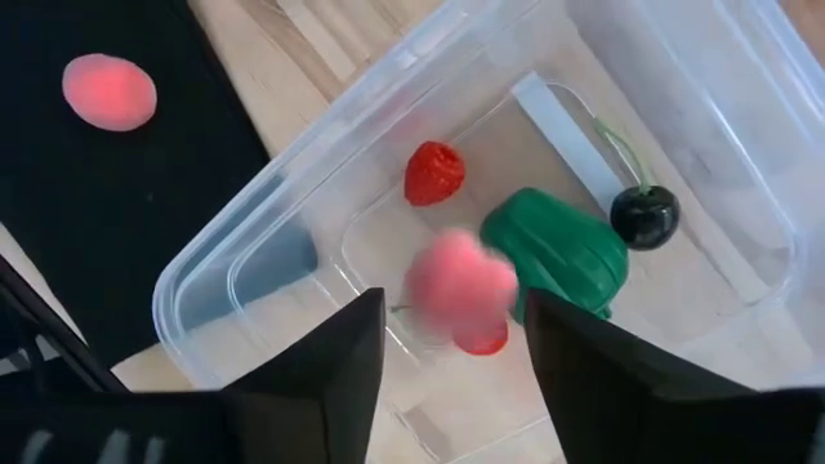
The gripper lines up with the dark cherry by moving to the right.
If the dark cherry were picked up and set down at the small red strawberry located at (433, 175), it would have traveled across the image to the left.
